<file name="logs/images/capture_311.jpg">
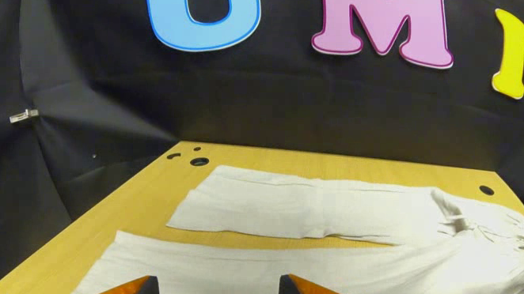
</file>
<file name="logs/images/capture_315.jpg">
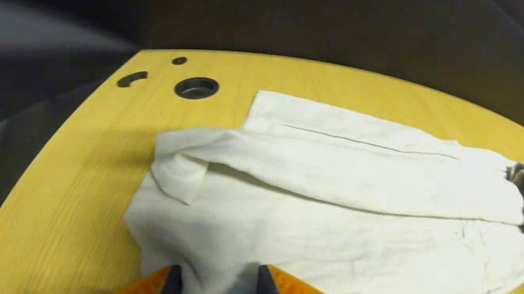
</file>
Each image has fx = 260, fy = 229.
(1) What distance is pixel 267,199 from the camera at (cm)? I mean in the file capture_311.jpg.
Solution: 51.1 cm.
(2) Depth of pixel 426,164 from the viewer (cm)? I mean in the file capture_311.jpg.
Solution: 61.7 cm.
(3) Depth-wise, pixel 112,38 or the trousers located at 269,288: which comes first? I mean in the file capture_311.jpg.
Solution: The trousers located at 269,288.
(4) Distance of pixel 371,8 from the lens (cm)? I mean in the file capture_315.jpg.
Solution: 25.1 cm.
